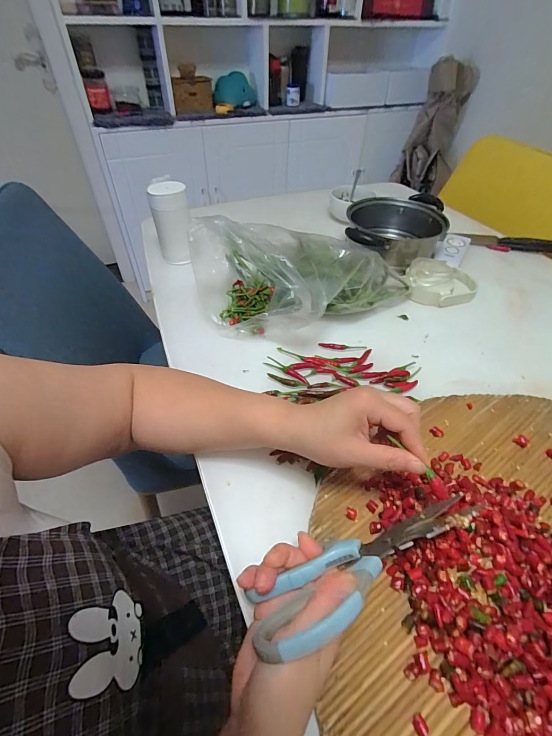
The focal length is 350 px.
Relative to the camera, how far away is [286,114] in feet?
4.943

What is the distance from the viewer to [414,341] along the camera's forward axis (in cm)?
53.9

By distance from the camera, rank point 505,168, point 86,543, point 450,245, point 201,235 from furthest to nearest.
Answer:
point 505,168, point 450,245, point 201,235, point 86,543

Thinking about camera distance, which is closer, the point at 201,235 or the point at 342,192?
the point at 201,235

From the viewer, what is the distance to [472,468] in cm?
37.8

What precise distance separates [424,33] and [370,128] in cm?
37.3

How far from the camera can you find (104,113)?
1.293 m

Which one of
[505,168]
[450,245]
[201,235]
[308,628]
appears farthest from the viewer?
[505,168]

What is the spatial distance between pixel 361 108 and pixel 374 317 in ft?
4.950

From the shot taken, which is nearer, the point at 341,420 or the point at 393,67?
the point at 341,420

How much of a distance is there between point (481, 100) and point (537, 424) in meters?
1.736

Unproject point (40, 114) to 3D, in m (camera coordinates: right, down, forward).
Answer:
(-0.958, -1.031, 1.416)

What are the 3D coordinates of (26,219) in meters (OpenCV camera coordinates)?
(-0.419, -0.249, 0.585)

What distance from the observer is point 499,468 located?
1.244ft

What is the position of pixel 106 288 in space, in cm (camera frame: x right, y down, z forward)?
(-37.2, -17.5, 76.4)

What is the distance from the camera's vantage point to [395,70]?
153.3cm

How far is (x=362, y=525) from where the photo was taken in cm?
33.7

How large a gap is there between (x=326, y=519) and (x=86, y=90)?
1.611 m

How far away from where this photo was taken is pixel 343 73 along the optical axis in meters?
1.493

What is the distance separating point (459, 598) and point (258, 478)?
209mm

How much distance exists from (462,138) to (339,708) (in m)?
2.069

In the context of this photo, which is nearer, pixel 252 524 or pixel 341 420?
pixel 341 420

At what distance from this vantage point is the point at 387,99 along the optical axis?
160.1 cm
